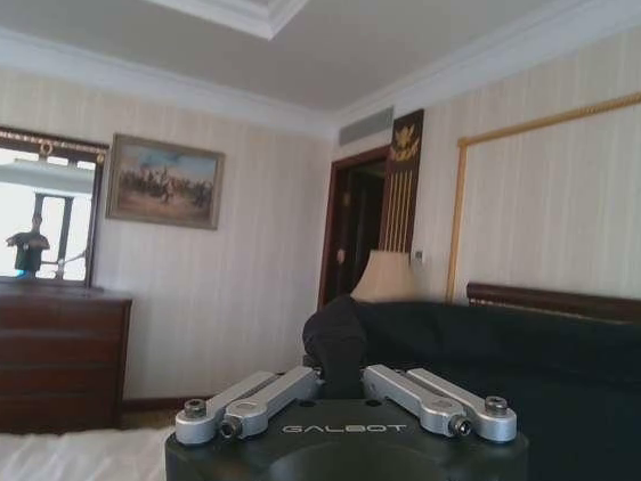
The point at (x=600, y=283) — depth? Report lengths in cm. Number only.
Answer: 180.4
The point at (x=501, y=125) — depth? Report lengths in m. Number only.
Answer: 2.341
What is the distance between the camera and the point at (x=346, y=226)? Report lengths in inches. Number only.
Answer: 148.8
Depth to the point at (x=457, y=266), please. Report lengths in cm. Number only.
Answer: 247.8
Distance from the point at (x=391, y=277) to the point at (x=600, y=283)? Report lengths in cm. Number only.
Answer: 102.7
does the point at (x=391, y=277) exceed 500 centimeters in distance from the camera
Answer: no
